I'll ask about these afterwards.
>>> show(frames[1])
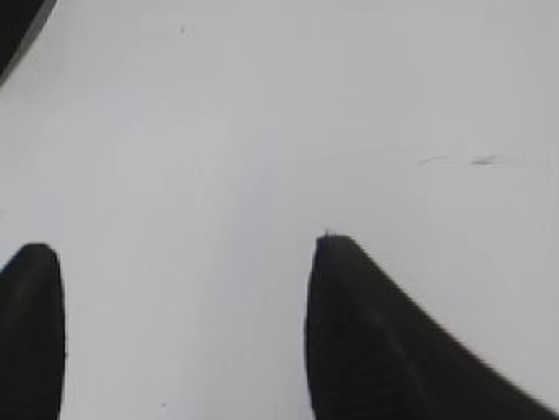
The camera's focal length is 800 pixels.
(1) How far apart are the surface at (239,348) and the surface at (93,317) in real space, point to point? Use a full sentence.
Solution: The surface at (239,348) and the surface at (93,317) sit about 6.4cm from each other.
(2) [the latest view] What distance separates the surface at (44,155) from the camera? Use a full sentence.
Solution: The surface at (44,155) appears at a camera distance of 37.8cm.
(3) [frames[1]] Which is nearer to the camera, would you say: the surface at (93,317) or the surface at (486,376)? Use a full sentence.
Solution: Comparing how far the surface at (93,317) and the surface at (486,376) are from the camera, the nearer is the surface at (486,376).
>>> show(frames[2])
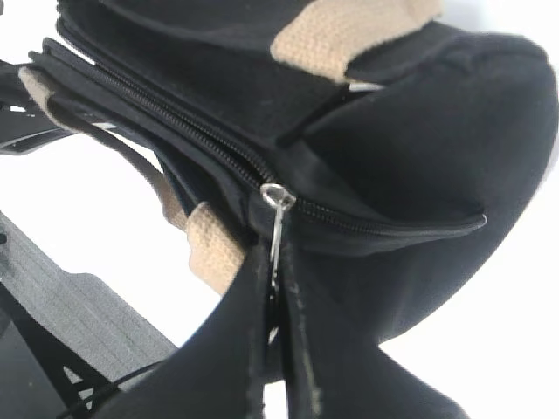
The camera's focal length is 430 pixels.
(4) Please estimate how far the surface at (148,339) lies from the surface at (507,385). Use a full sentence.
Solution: Going straight from the surface at (148,339) to the surface at (507,385) covers 140.6cm.
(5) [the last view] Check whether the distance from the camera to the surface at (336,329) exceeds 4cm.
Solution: yes
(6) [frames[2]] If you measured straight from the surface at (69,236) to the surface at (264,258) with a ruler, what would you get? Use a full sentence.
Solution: The distance separating the surface at (69,236) and the surface at (264,258) is roughly 47.0cm.
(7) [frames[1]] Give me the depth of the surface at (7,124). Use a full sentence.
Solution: Looking through the camera, the surface at (7,124) is about 38.4cm away.
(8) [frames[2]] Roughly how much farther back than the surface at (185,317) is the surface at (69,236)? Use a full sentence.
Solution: The offset in depth of the surface at (69,236) relative to the surface at (185,317) is 9.9cm.
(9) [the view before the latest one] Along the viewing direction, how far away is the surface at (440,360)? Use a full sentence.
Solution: The distance from the camera to the surface at (440,360) is 8.9cm.
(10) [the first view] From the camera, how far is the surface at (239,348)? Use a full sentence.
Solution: The camera's distance to the surface at (239,348) comes out to 34.4cm.
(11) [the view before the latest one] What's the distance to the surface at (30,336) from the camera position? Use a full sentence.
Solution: From the lens, the surface at (30,336) is about 9.5cm away.
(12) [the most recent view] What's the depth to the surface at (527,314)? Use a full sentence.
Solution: From the look of it, the surface at (527,314) is 25.3cm from the camera.
